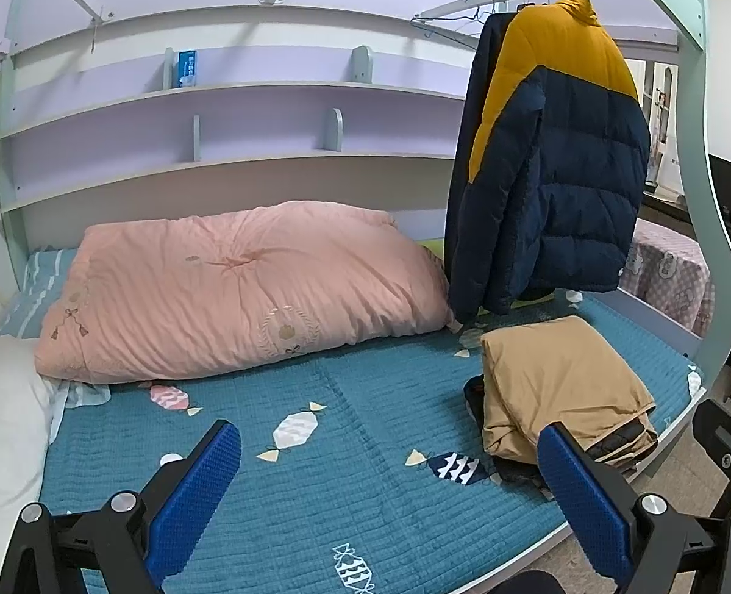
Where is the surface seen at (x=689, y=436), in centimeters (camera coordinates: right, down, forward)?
(132.3, 55.3, 102.4)

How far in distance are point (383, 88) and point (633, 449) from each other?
116.6 cm

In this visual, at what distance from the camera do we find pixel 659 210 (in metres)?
1.599

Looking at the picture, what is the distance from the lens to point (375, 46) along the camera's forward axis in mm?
1129

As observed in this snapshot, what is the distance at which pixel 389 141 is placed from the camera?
4.180ft

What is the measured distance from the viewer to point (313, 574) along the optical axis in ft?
1.230

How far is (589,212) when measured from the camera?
2.491ft

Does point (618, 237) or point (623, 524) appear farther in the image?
point (618, 237)

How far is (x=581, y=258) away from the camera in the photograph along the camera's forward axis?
809 millimetres

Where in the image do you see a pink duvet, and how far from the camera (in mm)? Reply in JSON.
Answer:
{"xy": [243, 291], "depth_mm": 718}

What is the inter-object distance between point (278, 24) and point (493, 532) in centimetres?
142.1

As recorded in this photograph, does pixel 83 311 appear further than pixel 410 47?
No

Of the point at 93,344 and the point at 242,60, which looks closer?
the point at 93,344

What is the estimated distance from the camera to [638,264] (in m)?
0.948

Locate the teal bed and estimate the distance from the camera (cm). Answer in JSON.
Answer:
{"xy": [298, 511], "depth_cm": 46.4}

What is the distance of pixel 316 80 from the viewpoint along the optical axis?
1088 millimetres

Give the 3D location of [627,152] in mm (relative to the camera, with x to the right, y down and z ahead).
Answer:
(612, -360, 688)

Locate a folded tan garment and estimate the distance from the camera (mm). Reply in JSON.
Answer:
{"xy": [560, 384], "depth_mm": 530}

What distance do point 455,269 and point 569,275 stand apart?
0.320 metres

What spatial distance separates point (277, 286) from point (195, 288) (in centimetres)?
16.8
